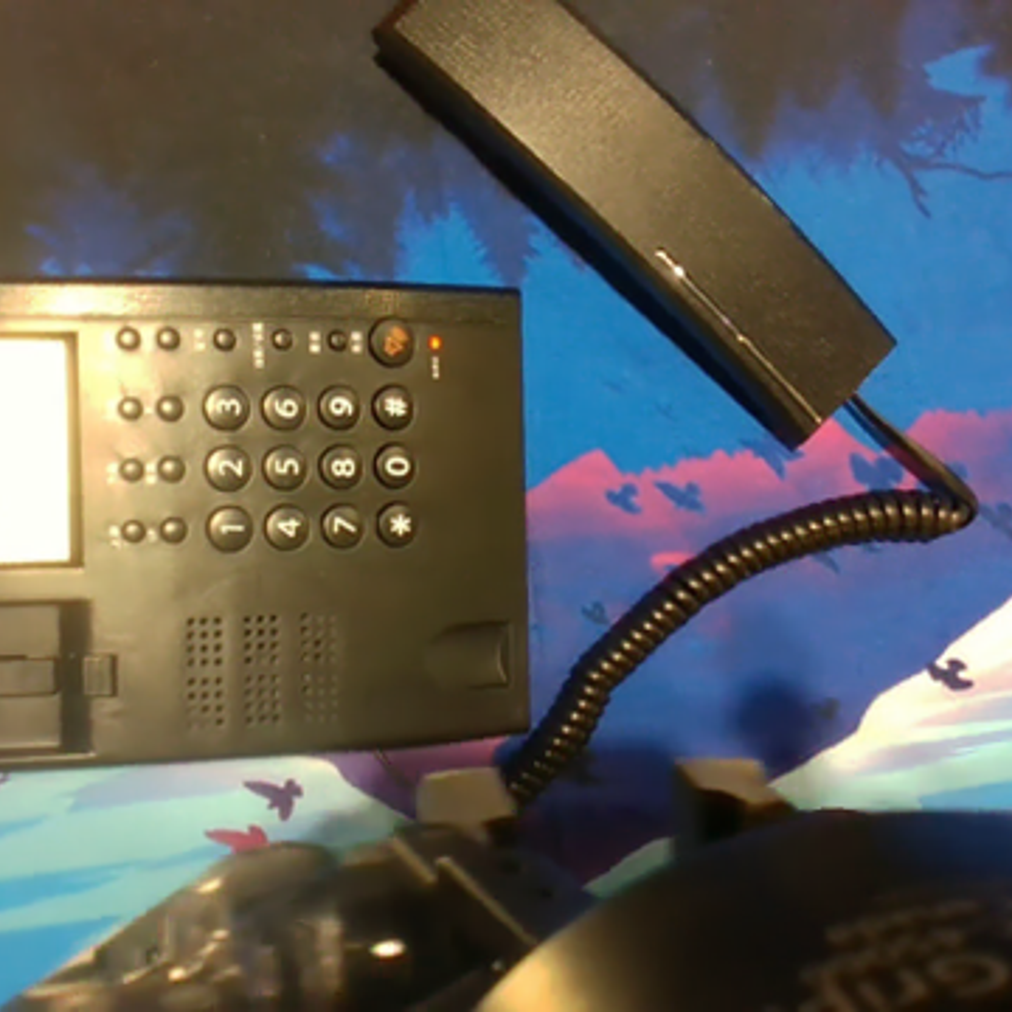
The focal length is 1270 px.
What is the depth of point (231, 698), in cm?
38.5
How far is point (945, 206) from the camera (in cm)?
43.1
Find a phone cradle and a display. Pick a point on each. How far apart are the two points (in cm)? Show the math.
Phone cradle: at (209, 676), depth: about 38.3 cm
Display: at (23, 448), depth: about 37.5 cm
Gap across the image: about 8.7 cm
Depth gap = 38.3 - 37.5 = 0.8 cm
Distance = sqrt(gap across the image^2 + depth gap^2) = sqrt(8.7^2 + 0.8^2) = 8.7 cm
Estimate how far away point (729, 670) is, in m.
0.428
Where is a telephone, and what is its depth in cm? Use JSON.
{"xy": [200, 527], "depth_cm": 38.3}
